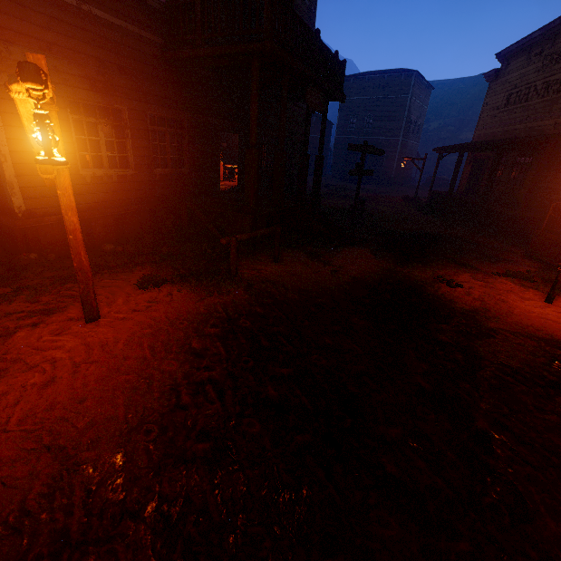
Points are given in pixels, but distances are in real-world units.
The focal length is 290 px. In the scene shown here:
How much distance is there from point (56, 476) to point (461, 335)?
18.3 ft

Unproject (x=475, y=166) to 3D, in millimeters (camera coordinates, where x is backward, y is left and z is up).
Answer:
(-18833, -12675, 7430)

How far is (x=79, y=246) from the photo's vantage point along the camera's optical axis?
13.2 ft

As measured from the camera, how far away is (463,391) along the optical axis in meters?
3.69

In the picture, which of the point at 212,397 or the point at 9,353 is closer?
the point at 212,397

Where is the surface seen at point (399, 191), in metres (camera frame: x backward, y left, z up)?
(-28.39, -11.62, 8.70)

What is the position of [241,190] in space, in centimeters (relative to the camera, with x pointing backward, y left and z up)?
(-1222, 165, 378)

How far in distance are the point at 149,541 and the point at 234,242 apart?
4.82 m

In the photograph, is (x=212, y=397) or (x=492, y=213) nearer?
(x=212, y=397)

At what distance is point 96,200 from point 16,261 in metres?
2.12

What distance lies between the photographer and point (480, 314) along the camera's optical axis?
5685 mm

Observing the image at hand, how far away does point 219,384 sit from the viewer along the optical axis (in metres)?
3.51

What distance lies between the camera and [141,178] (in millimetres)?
7951

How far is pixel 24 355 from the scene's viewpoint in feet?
12.1

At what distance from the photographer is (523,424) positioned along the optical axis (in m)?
3.27

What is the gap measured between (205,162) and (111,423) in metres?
8.96

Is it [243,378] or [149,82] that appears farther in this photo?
[149,82]

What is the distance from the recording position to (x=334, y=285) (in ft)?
21.3

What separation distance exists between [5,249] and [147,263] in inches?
127

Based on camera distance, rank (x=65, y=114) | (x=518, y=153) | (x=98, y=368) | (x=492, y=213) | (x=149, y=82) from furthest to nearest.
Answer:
(x=518, y=153)
(x=492, y=213)
(x=149, y=82)
(x=65, y=114)
(x=98, y=368)

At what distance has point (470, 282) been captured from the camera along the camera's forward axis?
7.22m

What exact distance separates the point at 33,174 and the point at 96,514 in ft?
20.8

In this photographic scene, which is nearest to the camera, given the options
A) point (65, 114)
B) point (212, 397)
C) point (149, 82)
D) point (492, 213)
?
point (212, 397)
